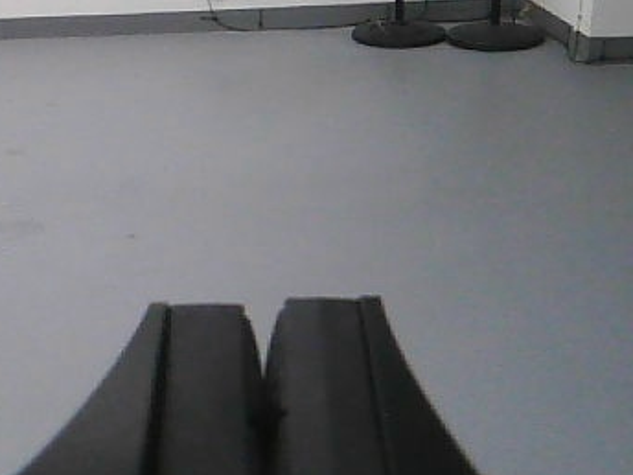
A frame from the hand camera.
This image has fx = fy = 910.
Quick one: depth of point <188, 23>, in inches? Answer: Close to 155.0 in.
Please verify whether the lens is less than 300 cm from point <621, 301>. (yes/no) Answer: yes
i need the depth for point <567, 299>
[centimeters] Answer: That's 191.5 cm.
